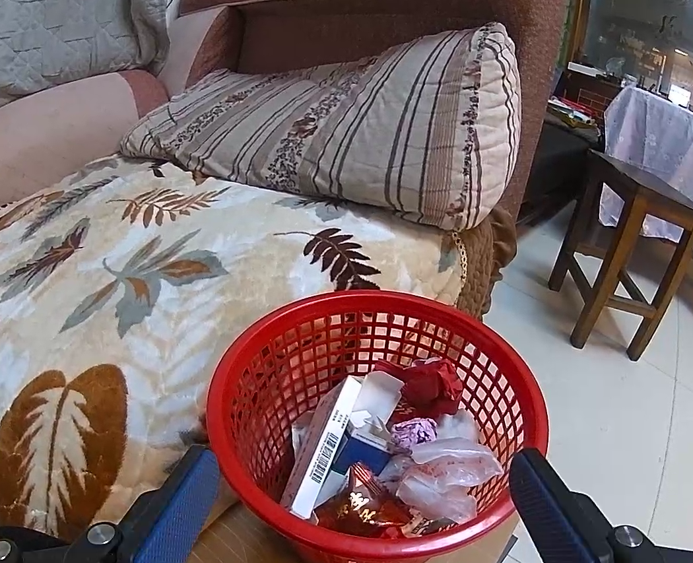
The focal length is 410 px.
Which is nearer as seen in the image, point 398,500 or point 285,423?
point 398,500

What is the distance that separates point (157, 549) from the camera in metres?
0.064

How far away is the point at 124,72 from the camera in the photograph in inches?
31.97

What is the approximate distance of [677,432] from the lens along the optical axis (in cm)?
71.6

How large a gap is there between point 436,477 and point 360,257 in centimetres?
24.1

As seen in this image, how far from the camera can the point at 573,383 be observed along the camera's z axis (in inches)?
33.73

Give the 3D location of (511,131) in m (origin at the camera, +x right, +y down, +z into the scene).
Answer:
(0.205, -0.197, 0.462)

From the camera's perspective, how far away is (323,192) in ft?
1.685

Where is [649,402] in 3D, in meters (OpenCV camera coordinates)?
(0.797, 0.288, 0.809)

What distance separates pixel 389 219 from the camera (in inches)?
19.03

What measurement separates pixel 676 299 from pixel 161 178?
1.853m

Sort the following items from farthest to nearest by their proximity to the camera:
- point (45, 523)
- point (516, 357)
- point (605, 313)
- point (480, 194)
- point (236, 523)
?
point (605, 313)
point (480, 194)
point (236, 523)
point (516, 357)
point (45, 523)

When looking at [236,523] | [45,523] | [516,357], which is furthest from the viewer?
[236,523]

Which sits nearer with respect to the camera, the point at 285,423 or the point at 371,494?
the point at 371,494

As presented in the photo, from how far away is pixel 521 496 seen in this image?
9.1 cm

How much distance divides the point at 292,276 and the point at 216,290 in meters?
0.070

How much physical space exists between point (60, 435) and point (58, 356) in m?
0.074

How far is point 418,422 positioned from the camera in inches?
10.49

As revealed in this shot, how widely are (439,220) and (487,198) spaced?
68mm

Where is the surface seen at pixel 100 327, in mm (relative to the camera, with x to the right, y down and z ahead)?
(-199, 31, 283)

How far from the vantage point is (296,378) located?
316 mm

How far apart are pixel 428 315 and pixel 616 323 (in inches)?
44.21

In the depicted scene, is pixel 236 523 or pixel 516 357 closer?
pixel 516 357
